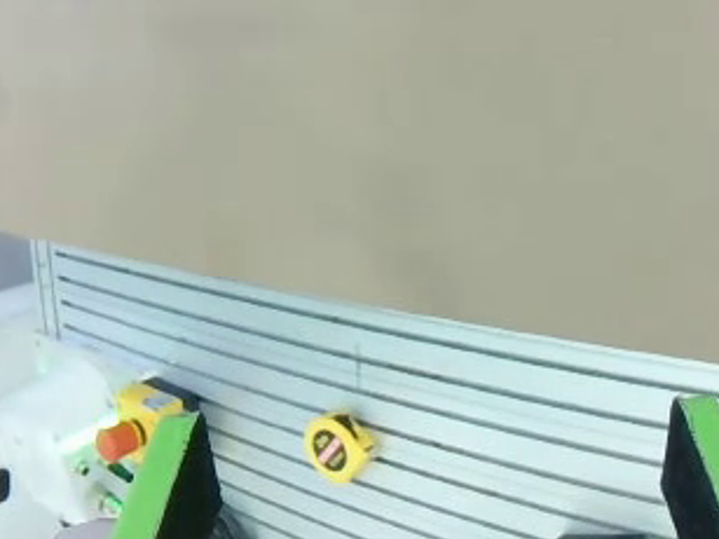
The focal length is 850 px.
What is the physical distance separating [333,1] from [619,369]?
1.024ft

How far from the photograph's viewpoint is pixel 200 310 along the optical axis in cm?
84.1

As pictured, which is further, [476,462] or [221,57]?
[476,462]

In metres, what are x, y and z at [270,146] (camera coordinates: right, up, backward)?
(-0.057, 0.077, -0.532)

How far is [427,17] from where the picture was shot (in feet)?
1.438

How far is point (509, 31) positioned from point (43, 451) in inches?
27.76

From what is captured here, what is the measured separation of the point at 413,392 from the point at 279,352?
150 mm

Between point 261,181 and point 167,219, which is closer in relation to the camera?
point 261,181

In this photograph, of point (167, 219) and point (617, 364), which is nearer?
point (617, 364)

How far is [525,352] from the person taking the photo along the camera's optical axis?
61.5 centimetres

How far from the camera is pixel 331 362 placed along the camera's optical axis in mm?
741

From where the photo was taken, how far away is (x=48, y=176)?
2.331ft

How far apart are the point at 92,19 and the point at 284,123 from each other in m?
0.218

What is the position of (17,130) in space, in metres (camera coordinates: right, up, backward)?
(-0.314, 0.120, -0.727)

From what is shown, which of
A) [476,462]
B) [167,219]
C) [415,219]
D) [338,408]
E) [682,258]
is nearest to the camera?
[682,258]

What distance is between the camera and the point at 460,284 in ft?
1.533

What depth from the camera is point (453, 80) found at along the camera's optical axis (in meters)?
0.438

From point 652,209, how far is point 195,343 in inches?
22.50

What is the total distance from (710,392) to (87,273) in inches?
27.62

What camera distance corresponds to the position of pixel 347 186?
0.500 m

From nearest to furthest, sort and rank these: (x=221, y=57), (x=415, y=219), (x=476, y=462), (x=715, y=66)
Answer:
1. (x=715, y=66)
2. (x=415, y=219)
3. (x=221, y=57)
4. (x=476, y=462)

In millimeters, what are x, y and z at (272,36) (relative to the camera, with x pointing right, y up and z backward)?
(-55, 143, -510)

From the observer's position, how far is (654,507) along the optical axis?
1.875ft
